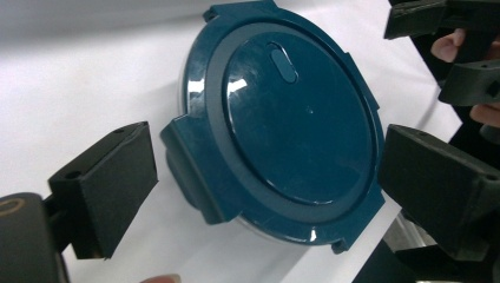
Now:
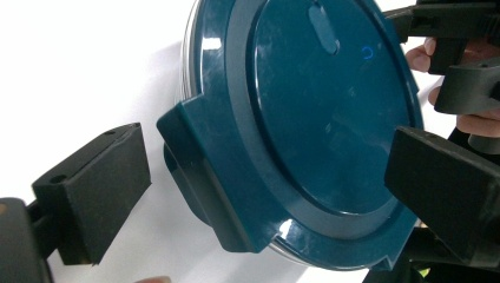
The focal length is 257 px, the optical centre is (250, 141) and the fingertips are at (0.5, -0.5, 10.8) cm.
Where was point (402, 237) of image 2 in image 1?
[359, 225]
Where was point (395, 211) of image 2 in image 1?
[354, 206]
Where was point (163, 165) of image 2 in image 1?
[167, 168]
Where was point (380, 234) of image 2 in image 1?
[338, 221]
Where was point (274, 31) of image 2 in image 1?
[242, 69]
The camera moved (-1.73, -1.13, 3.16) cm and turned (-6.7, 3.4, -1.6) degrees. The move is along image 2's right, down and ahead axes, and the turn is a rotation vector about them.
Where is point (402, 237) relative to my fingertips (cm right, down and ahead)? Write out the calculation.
Same point in image 1: (359, 225)
Lens distortion: small
With the camera's turn undone = (359, 225) rotated by (6.7, -3.4, 1.6) degrees = (337, 194)
Shift in x = 337 - 402 = -65 px
Pixels from centre = 337 - 250 = 87 px
Depth = (focal length * move right - pixels from centre * move ahead) / shift = (257 * (-1.73) - 87 * 3.16) / (-65) = (-444.61 - 274.92) / (-65) = -719.53 / (-65) = 11.1 cm
Right of the camera = (x - centre x) * depth / focal length = (402 - 250) * 11.1 / 257 = 6.6 cm
Down from the camera = (y - centre y) * depth / focal length = (237 - 141) * 11.1 / 257 = 4.1 cm
From the fingertips = (right, down, depth) - fingertips = (6.6, 4.1, 11.1) - (0.5, -0.5, 10.8) = (6.1, 4.6, 0.3) cm
If I closed now, would that point be between the fingertips? no
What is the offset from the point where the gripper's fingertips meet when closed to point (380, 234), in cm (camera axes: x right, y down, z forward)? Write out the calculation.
Same point in image 1: (338, 221)
Lens distortion: small
With the camera's turn undone = (338, 221) rotated by (6.7, -3.4, 1.6) degrees = (317, 190)
Shift in x = 317 - 380 = -63 px
Pixels from centre = 317 - 250 = 67 px
Depth = (focal length * move right - pixels from centre * move ahead) / shift = (257 * (-1.73) - 67 * 3.16) / (-63) = (-444.61 - 211.72) / (-63) = -656.33 / (-63) = 10.4 cm
Right of the camera = (x - centre x) * depth / focal length = (380 - 250) * 10.4 / 257 = 5.3 cm
Down from the camera = (y - centre y) * depth / focal length = (234 - 141) * 10.4 / 257 = 3.8 cm
From the fingertips = (right, down, depth) - fingertips = (5.3, 3.8, 10.4) - (0.5, -0.5, 10.8) = (4.8, 4.3, -0.4) cm
If I closed now, would that point be between the fingertips? no
